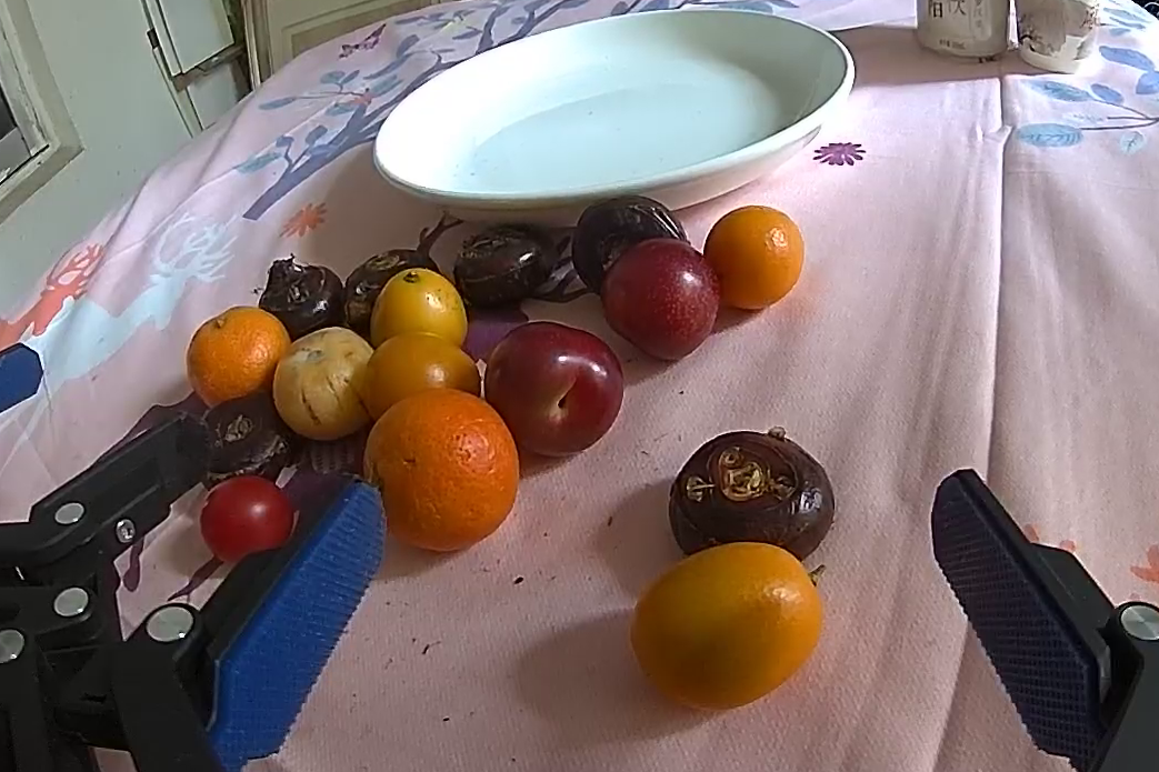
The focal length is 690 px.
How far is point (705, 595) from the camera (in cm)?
12.8
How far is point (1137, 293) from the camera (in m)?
0.21
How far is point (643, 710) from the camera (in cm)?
13.5
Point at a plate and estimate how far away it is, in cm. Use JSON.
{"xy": [678, 109], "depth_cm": 37.5}
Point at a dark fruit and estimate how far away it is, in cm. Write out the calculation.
Location: (746, 484)
Edges: (672, 488), (833, 496)
Size in pixels = √((833 − 672)² + (496 − 488)²) = 161 px
Actual size ≈ 4.0 cm
Distance from the camera = focal length × actual size ÷ size in pixels = 690 × 4.0 ÷ 161 = 17.1 cm
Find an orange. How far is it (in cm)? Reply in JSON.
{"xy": [443, 470], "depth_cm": 16.2}
